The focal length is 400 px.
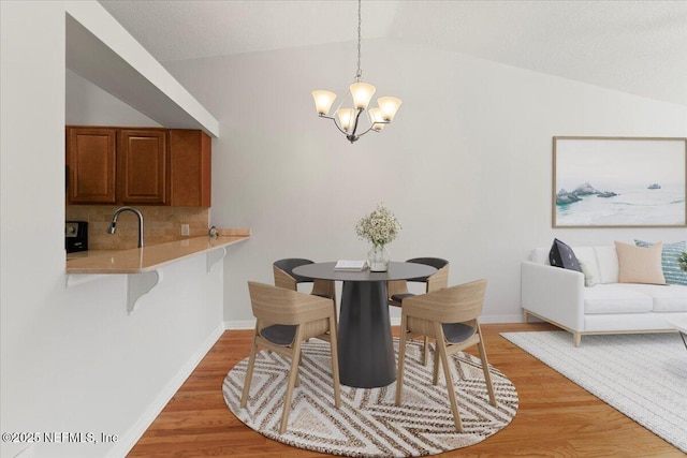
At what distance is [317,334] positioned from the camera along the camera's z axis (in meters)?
2.48

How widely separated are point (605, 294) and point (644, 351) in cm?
56

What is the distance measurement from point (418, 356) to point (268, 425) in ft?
5.03

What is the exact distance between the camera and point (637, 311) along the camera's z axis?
374 centimetres

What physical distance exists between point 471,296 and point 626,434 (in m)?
1.12

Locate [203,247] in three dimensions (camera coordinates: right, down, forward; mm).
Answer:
(-994, 129, 2814)

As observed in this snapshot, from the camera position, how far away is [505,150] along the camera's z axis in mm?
4531

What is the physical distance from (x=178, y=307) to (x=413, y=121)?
3.06 m

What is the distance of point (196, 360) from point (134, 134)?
228 cm

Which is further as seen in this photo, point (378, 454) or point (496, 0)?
point (496, 0)

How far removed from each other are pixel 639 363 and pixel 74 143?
5.43m

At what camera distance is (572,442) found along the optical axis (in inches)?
84.1

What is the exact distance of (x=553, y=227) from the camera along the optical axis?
4.60 m

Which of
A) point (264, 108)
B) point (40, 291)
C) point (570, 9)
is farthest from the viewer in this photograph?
point (264, 108)

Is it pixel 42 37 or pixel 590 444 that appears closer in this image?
pixel 42 37

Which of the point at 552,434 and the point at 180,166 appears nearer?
the point at 552,434

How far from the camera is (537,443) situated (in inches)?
83.5

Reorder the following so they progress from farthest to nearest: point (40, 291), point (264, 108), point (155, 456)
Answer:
point (264, 108) > point (155, 456) > point (40, 291)

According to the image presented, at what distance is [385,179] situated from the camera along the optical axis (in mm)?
4383

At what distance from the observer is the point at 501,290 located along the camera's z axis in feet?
15.0

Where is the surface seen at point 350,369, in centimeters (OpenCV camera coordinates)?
(5, 99, 279)

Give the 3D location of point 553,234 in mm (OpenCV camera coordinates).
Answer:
(2438, 62, 4609)

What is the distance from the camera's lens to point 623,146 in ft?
15.2
